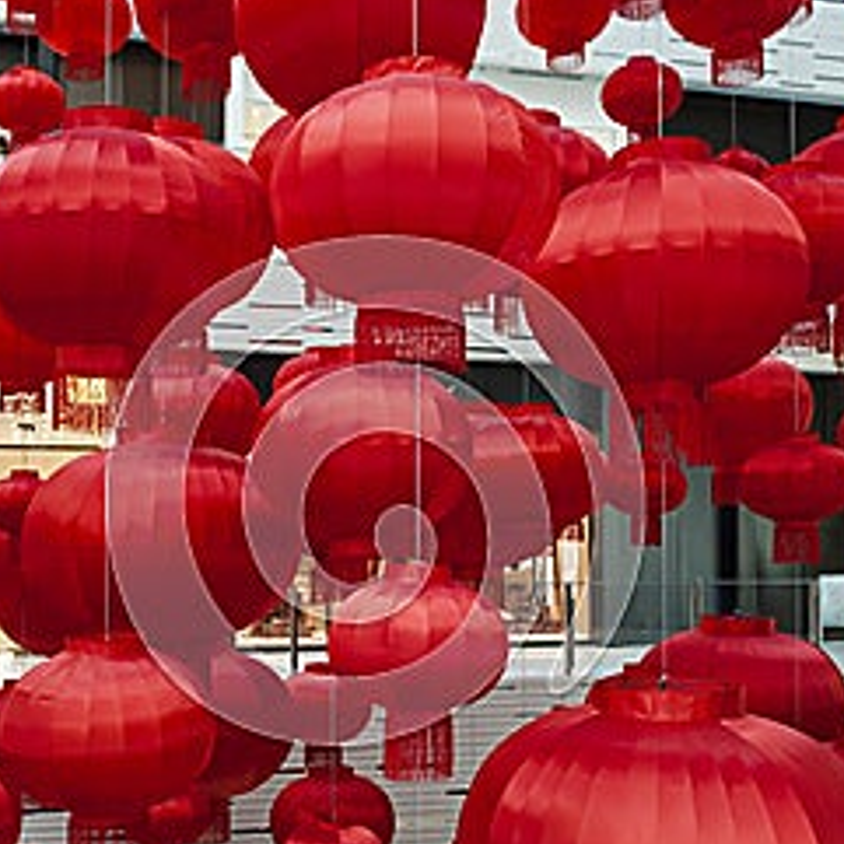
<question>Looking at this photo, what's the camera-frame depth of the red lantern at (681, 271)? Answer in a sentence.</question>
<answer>The range from the camera to the red lantern at (681, 271) is 344.9 centimeters.</answer>
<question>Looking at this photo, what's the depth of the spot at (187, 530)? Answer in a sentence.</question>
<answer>The range from the camera to the spot at (187, 530) is 419.1 centimeters.</answer>
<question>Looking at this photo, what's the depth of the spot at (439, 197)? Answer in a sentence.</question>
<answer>The range from the camera to the spot at (439, 197) is 338.4 centimeters.</answer>
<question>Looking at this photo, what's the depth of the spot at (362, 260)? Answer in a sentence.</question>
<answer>The range from the camera to the spot at (362, 260) is 339.9 centimeters.</answer>
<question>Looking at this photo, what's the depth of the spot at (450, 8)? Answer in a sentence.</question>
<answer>The range from the camera to the spot at (450, 8) is 372.1 centimeters.</answer>
